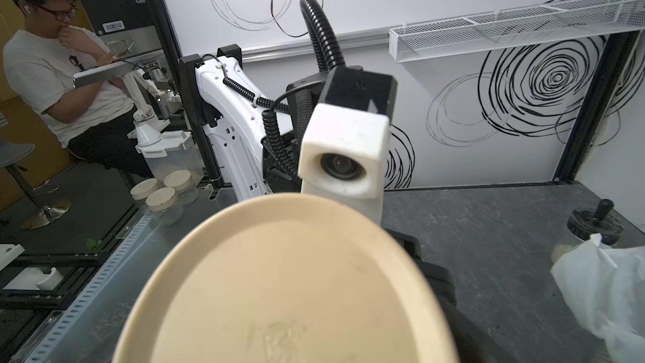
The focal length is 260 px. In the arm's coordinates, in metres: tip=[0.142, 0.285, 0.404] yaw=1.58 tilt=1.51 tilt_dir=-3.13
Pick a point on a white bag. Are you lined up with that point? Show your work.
White bag: pixel (601, 275)
Spot straight below the gripper: below the image
Error right in the image ≈ 0.239 m
Error up in the image ≈ 0.088 m
Image right, in the arm's axes = (cos(yaw), sin(yaw)) = (cos(1.58), sin(1.58)) = (-0.009, 1.000)
Image up, in the arm's axes = (-sin(yaw), cos(yaw)) = (-1.000, -0.009)
Move = error right × image right + error up × image up = 0.239 × (-0.009, 1.000) + 0.088 × (-1.000, -0.009) = (-0.090, 0.238) m
Target = tip + move = (0.142, 0.285) + (-0.090, 0.238) = (0.052, 0.523) m
Distance to move = √((-0.090)² + 0.238²) = 0.254 m
Lined up (within 0.02 m)? 0.254 ≥ 0.02, so no
